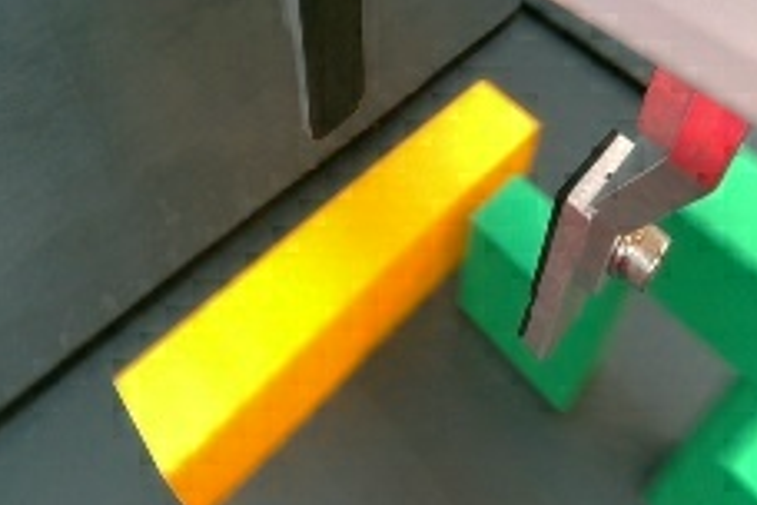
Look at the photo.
From the image, estimate how long the long yellow-orange rectangular bar at (214, 400) really is.
Answer: approx. 19.6 cm
How far off is the green stepped block at (745, 267) from whoever took this picture?
Answer: approx. 13.2 cm
